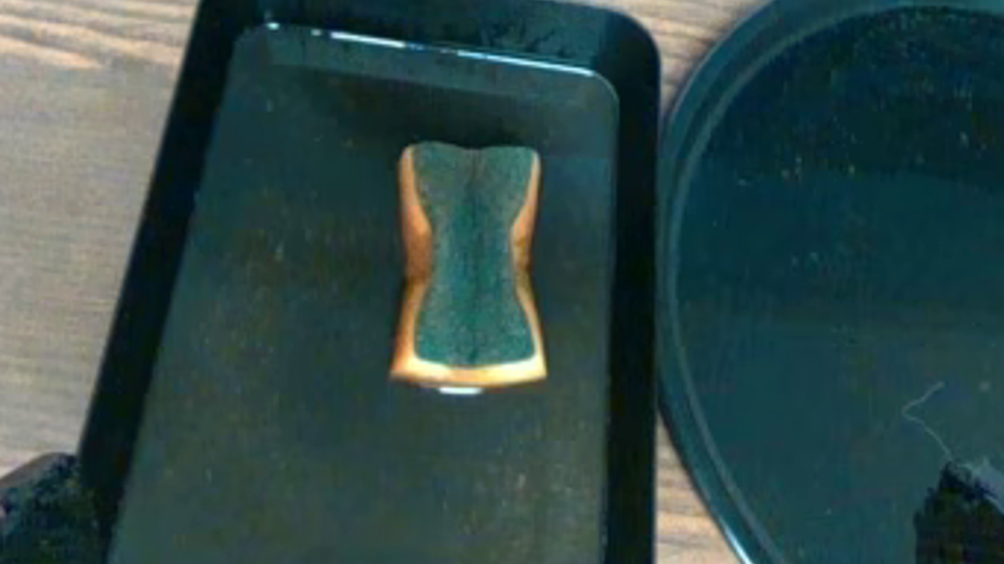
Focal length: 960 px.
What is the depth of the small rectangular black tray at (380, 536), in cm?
33.8
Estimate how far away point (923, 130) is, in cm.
44.3
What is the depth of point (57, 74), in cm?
39.2
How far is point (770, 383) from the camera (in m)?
0.379
